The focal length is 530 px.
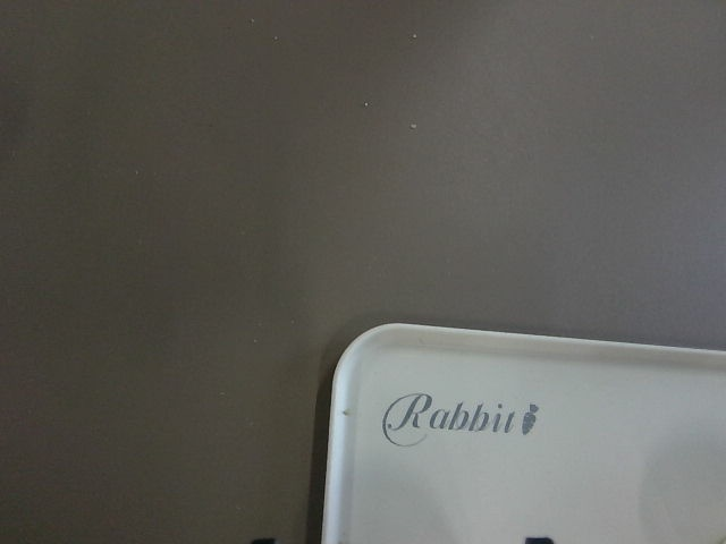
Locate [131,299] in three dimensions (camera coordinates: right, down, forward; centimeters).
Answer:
(-12.1, 1.3, 27.4)

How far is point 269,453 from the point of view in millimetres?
269

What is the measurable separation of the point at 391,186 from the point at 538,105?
11.4 cm

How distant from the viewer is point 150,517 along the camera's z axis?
25.4cm

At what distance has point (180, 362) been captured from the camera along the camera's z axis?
10.69 inches

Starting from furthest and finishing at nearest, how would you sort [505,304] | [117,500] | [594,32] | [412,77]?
[594,32] > [412,77] > [505,304] > [117,500]

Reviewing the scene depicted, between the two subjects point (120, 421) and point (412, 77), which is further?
point (412, 77)

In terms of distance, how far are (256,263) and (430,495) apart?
154 mm

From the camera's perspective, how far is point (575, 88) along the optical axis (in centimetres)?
34.6

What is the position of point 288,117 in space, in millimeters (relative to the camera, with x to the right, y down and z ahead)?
(-44, -93, 310)

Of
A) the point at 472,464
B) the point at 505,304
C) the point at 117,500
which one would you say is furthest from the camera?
the point at 505,304

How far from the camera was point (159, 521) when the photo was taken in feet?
0.835

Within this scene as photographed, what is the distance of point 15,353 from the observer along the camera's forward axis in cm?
26.0

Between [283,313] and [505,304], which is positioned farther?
[505,304]

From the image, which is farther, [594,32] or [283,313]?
[594,32]

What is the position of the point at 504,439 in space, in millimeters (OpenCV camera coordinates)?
(77, 90, 288)

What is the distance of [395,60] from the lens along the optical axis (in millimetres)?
329

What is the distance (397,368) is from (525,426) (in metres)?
0.078

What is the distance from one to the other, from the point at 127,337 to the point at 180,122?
0.123m

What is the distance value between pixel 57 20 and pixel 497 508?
36.5 cm

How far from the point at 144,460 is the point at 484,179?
0.799ft

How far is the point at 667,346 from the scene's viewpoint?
318 mm

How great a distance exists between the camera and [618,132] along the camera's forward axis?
0.345 m
